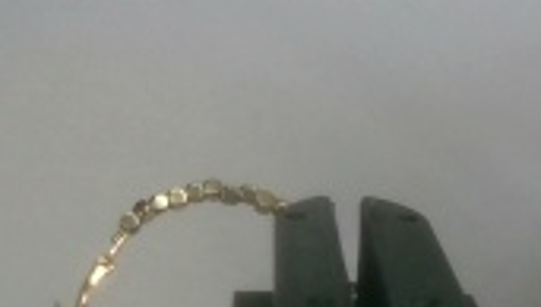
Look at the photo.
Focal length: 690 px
Operator: Depth check: which is nearer the camera, the spot at 270,68 or the spot at 330,245?
[a] the spot at 330,245
[b] the spot at 270,68
Robot: a
Operator: What's the range from the camera to the spot at 1,80?
[a] 17.9 inches
[b] 2.9 inches
[c] 9.7 inches
[d] 5.3 inches
Robot: c
Operator: I need to know if the spot at 501,261 is closer than 16 inches to the camera.
[a] No
[b] Yes
Robot: b
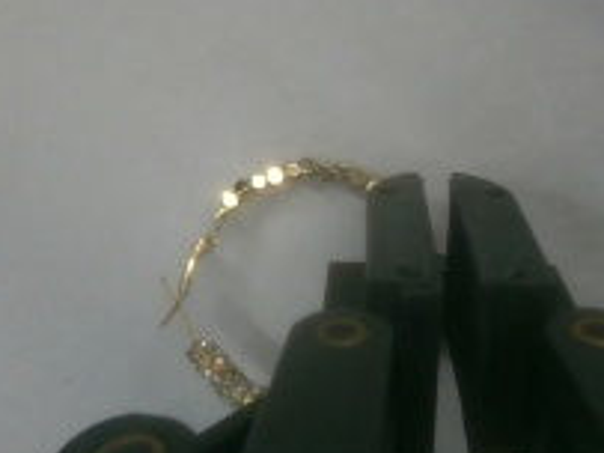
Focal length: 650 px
Operator: What's the range from the camera to the spot at 578,323?
[a] 5.1 inches
[b] 1.4 inches
[c] 2.7 inches
[d] 9.5 inches
Robot: c
Operator: I need to know if the spot at 194,102 is closer than 11 inches to the camera.
[a] Yes
[b] No
Robot: a
